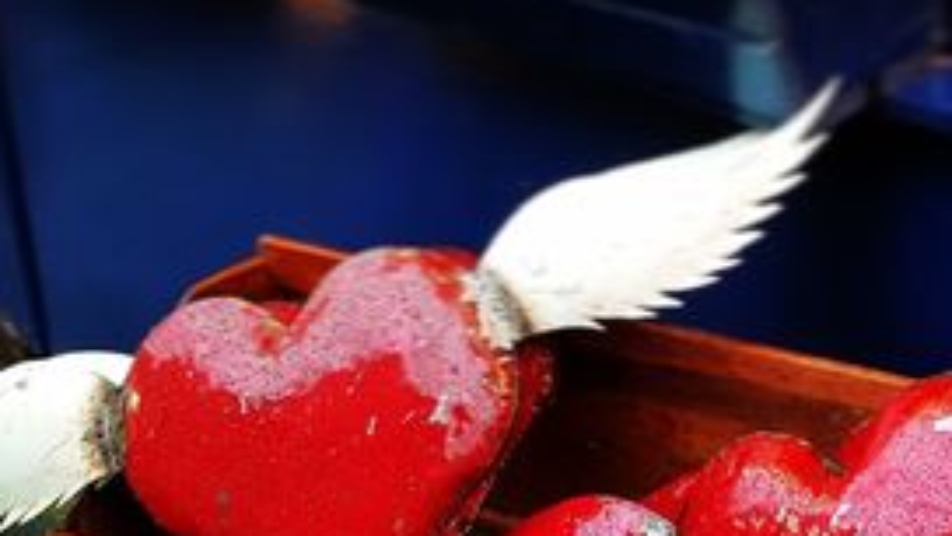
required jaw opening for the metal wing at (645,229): 8 centimeters.
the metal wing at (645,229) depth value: 113 centimeters.
